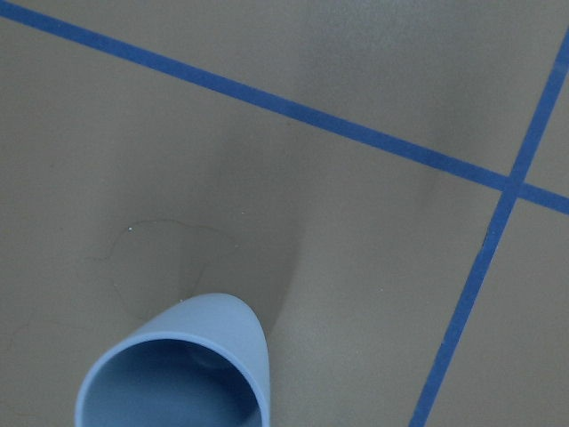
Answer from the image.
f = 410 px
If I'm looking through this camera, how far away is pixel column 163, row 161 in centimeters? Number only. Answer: 26.6
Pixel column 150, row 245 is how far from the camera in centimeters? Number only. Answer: 27.1
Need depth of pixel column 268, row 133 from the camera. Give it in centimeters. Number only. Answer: 26.2
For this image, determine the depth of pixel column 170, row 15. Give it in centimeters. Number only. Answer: 25.8
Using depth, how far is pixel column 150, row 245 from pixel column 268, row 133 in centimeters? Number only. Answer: 10.7
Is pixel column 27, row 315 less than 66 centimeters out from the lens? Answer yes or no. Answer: Yes.
